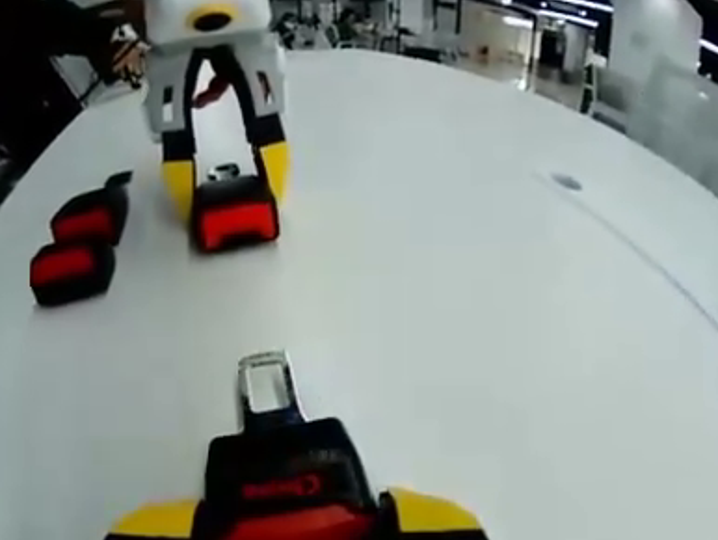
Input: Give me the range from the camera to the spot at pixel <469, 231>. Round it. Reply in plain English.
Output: 28 cm from the camera.
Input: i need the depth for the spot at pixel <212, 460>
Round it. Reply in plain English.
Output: Depth: 11 cm.
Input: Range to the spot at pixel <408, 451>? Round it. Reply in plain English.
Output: It's 14 cm away.
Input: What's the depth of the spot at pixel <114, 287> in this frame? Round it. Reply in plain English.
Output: Around 20 cm.
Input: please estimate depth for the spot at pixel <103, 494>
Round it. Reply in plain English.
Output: Around 11 cm.
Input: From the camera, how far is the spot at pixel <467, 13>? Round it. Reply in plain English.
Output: The camera is 486 cm from the spot at pixel <467, 13>.
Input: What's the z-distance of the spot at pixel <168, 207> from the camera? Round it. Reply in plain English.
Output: Roughly 29 cm.
